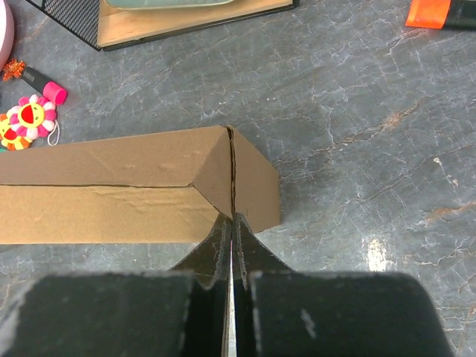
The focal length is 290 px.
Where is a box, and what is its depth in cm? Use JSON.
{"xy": [159, 187], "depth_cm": 13.1}
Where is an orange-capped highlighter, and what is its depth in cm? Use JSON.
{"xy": [430, 14], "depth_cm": 27.8}
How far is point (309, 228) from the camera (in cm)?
31.0
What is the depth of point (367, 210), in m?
0.293
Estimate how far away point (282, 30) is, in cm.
34.3
